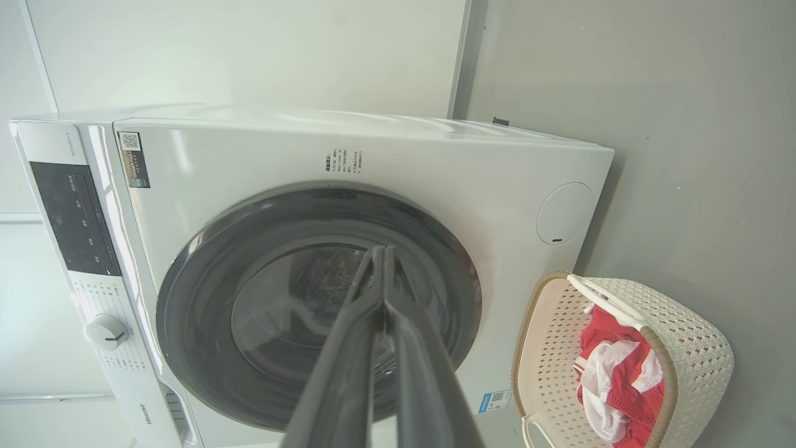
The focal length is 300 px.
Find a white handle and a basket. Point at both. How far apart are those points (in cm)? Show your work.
White handle: at (629, 318), depth ≈ 33.6 cm
Basket: at (686, 341), depth ≈ 32.2 cm
Offset across the image ≈ 6.3 cm
Depth offset = 33.6 - 32.2 = 1.4 cm
Distance = √(offset across the image² + depth offset²) = √(6.3² + 1.4²) = 6.5 cm
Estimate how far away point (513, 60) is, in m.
0.816
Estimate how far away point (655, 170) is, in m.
0.444
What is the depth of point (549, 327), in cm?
52.6
